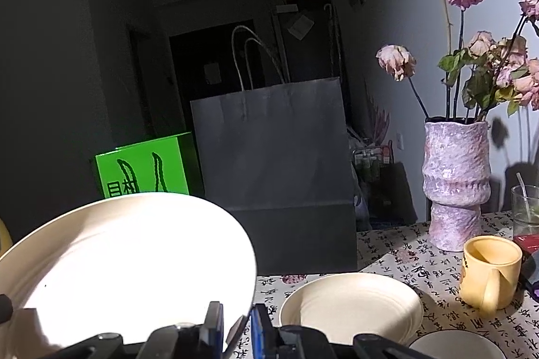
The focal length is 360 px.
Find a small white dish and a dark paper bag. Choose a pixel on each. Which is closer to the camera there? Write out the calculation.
Small white dish: pixel (464, 353), depth ≈ 30.4 cm
Dark paper bag: pixel (273, 179), depth ≈ 58.7 cm
Compare the depths: 30.4 < 58.7
Closer: small white dish
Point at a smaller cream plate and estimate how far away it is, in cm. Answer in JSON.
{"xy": [352, 305], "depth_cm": 50.8}
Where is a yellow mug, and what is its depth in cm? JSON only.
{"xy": [490, 272], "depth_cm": 38.2}
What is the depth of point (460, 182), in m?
0.526
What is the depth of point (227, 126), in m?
0.584
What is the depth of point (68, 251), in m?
0.234
